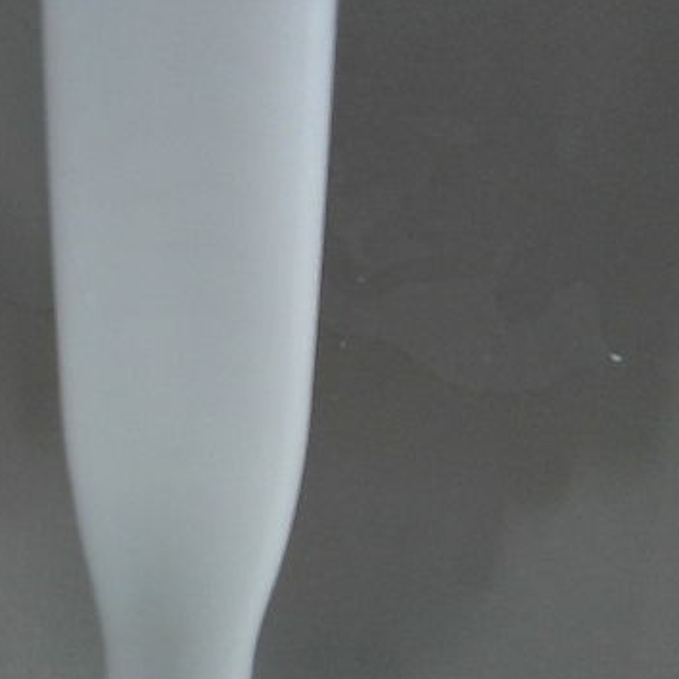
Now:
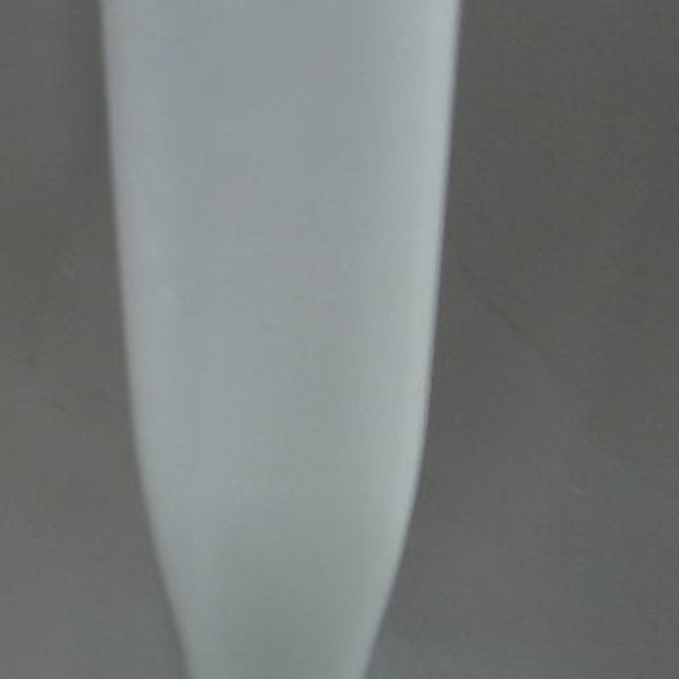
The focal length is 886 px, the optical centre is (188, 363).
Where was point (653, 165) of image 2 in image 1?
out of view
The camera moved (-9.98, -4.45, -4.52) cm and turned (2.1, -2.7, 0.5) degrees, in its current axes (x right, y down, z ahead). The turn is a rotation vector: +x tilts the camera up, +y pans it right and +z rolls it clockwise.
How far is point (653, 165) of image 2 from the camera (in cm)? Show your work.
Same point in image 1: out of view, so can't triangulate
Depth ≈ 20.4 cm
